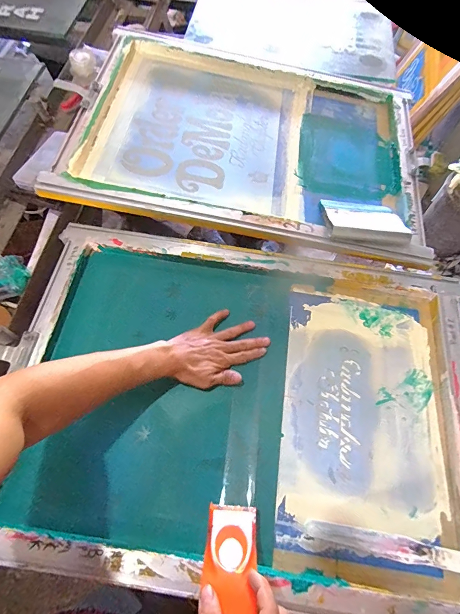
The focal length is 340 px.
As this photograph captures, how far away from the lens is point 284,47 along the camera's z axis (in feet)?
3.487

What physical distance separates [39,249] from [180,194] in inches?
11.25

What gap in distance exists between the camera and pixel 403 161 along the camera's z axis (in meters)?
0.778

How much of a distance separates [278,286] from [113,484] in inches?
16.82

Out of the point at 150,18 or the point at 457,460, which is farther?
the point at 150,18

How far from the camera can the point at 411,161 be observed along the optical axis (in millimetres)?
781

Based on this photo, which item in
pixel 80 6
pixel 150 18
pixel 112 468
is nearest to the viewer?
pixel 112 468

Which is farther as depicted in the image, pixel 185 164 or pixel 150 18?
pixel 150 18

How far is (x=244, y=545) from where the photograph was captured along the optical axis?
15.76 inches

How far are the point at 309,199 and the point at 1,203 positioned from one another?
0.652 m

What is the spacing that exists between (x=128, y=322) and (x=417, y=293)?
537 millimetres

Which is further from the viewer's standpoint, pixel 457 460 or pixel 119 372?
pixel 457 460

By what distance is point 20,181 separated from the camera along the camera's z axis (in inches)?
28.62

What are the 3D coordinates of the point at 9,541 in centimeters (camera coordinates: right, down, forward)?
(-28.8, 30.6, 44.2)

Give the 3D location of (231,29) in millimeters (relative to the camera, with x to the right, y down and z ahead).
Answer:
(5, -887, 1085)

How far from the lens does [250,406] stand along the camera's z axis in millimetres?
544

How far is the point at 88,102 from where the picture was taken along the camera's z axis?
74.4 cm

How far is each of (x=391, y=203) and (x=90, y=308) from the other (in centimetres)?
66.2

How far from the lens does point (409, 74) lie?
206.4 centimetres

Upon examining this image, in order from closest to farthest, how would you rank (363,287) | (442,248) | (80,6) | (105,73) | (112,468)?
(112,468)
(363,287)
(105,73)
(80,6)
(442,248)

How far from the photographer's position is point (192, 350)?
1.776ft

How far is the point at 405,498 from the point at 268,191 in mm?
600

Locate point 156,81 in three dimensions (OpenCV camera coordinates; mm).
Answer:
(-180, -554, 834)
